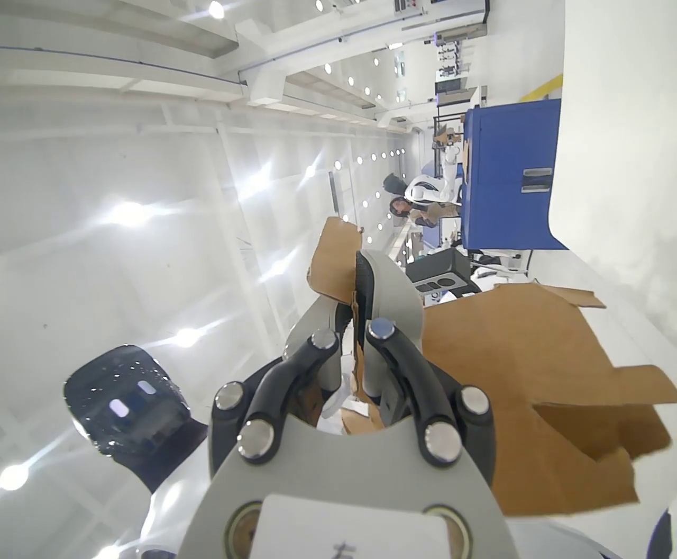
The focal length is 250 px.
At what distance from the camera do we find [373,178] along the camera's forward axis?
7.138 meters

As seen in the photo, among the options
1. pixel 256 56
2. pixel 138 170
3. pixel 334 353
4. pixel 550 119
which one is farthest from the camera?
pixel 256 56

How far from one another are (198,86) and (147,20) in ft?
2.551

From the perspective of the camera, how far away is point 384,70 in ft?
19.867

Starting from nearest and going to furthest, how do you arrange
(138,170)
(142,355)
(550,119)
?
(142,355) → (550,119) → (138,170)

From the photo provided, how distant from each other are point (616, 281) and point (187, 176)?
407.4 cm

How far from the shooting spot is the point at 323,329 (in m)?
0.088

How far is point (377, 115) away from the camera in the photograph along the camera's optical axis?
21.942 feet

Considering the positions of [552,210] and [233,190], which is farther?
[233,190]

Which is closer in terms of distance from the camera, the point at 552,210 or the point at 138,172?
the point at 552,210

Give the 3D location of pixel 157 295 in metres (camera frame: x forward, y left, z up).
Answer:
(3.017, 2.316, -0.333)

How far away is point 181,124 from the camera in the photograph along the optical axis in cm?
320.3

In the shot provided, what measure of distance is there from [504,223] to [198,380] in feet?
12.864

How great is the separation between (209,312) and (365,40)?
181.21 inches

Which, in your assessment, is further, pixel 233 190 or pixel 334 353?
pixel 233 190

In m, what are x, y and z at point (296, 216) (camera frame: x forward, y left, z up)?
(4.929, 0.921, 1.003)

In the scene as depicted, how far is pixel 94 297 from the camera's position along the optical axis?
253.4 cm

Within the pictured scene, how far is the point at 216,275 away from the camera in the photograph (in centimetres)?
363.0

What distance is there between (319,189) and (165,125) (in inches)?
118.10

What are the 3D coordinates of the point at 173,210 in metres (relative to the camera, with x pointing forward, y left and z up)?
(3.164, 2.213, 0.747)

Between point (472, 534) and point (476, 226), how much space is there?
54.75 inches

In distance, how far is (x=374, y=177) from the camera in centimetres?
715.8

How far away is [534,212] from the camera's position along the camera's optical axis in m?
1.127
